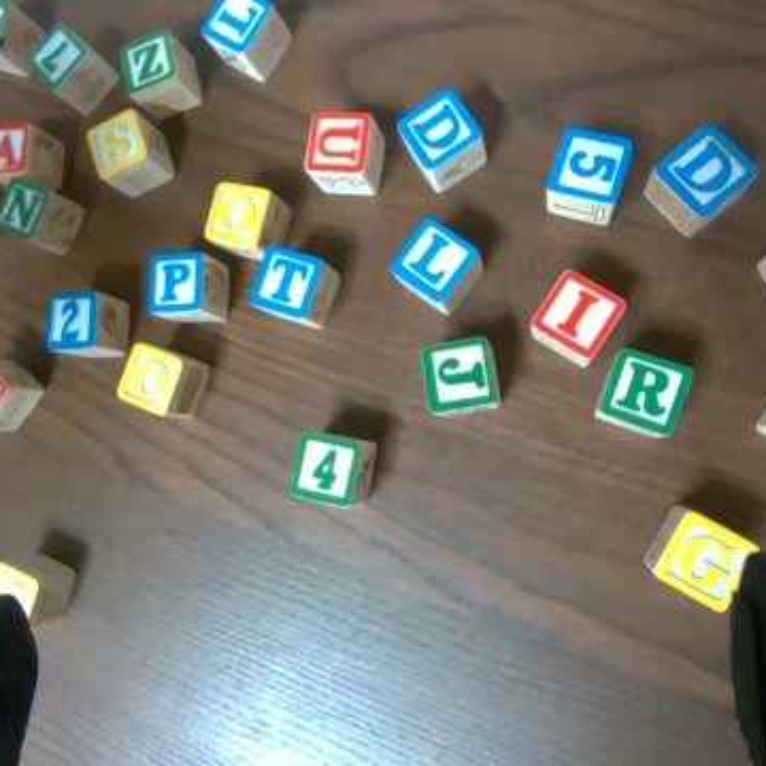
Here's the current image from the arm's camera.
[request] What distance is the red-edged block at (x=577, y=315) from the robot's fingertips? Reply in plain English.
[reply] The Euclidean distance from the gripper fingertips to the red-edged block at (x=577, y=315) is 227 millimetres.
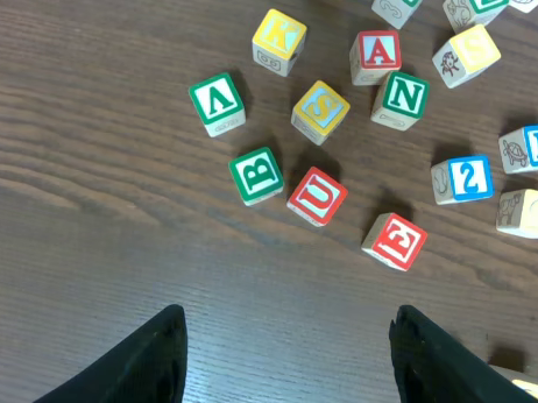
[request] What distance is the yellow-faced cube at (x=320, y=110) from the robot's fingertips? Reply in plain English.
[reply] The Euclidean distance from the gripper fingertips to the yellow-faced cube at (x=320, y=110) is 192 millimetres.
